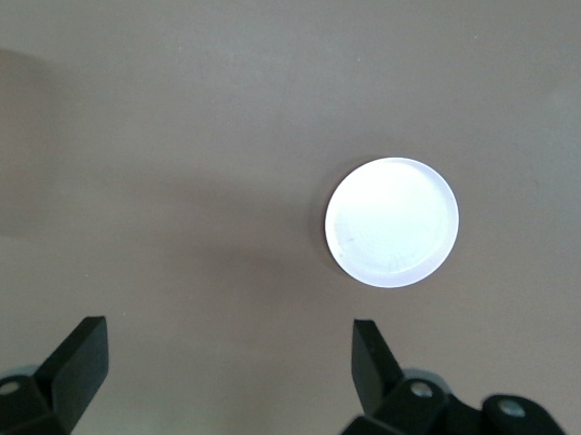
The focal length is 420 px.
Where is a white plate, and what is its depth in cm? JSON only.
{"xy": [392, 213], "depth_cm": 59.0}
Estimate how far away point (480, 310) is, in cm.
61.5
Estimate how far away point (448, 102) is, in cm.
57.4
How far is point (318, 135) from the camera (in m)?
0.580
